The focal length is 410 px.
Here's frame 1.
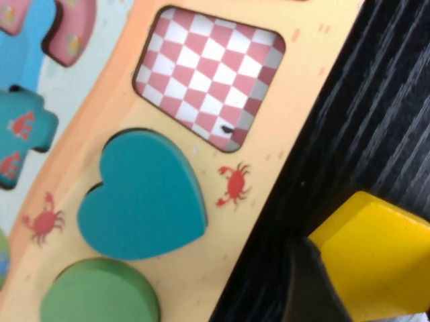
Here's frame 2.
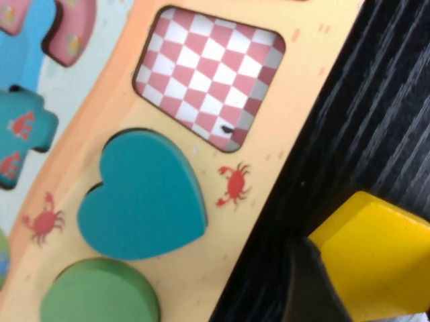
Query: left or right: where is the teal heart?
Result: left
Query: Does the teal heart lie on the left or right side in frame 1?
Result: left
